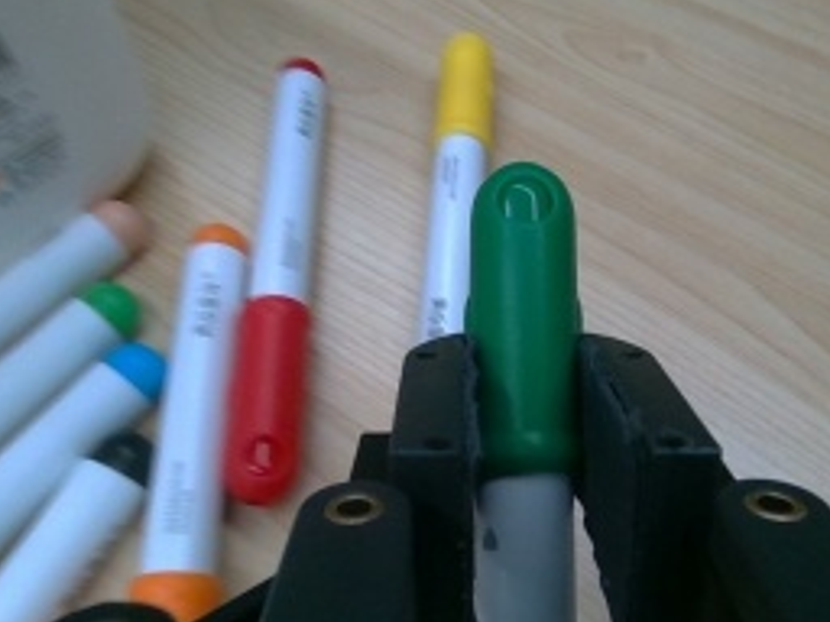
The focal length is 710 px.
* **the green-capped marker located at <523, 309> distance from viewpoint:** 10.2 centimetres
* **gripper opening for the green-capped marker located at <523, 309>:** 1.7 centimetres
